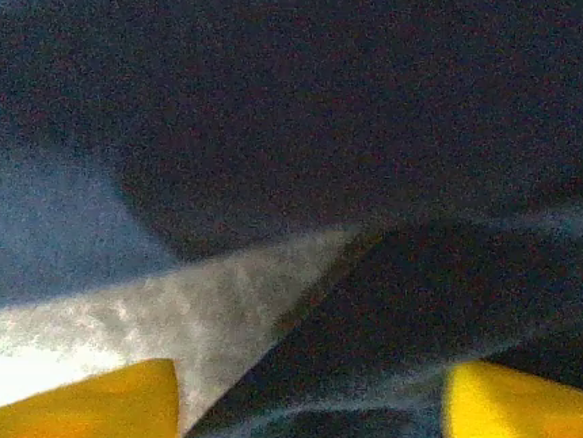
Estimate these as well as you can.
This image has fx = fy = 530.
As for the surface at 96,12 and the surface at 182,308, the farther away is the surface at 182,308.
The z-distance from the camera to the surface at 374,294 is 9.4 cm.
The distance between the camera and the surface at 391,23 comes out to 7.3 cm.
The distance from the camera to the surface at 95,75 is 8.3 cm.
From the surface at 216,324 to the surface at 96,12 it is 6.2 cm.
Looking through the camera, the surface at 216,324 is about 10.9 cm away.
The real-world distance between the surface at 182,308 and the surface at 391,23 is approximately 6.7 cm.
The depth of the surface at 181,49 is 7.9 cm.
